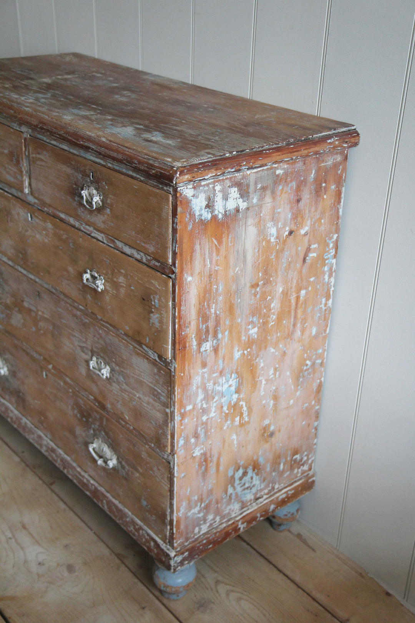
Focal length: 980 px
i need the depth for the drawer @ [117, 199]
A: 1.85 metres B: 0.98 metres C: 3.50 metres
A: 1.85 metres

Please estimate how far the drawer @ [117, 199] lies from the blue painted bun foot @ [174, 580].
A: 0.85 metres B: 3.50 metres C: 1.73 metres
A: 0.85 metres

Depth estimate for the blue painted bun foot @ [174, 580], please.
A: 4.10 metres B: 2.14 metres
B: 2.14 metres

What is the depth value of the spot at pixel [319, 299]?
A: 2.11 metres B: 1.07 metres C: 4.13 metres D: 0.55 metres
A: 2.11 metres

depth from camera for the spot at pixel [255, 285]
A: 1.01 metres B: 3.73 metres C: 7.14 metres D: 1.94 metres
D: 1.94 metres

From the camera, how far is the spot at pixel [53, 328]?
A: 2.21 metres B: 0.76 metres C: 1.30 metres D: 3.76 metres
A: 2.21 metres

From where this photo was taken, how far away is the spot at pixel [368, 119]?
A: 1.14 metres B: 0.66 metres C: 0.39 metres D: 1.96 metres
D: 1.96 metres

Using depth, how far is the spot at pixel [255, 285] from the spot at pixel [53, 328]?
A: 0.15 metres B: 0.28 metres C: 0.98 metres D: 0.52 metres
D: 0.52 metres

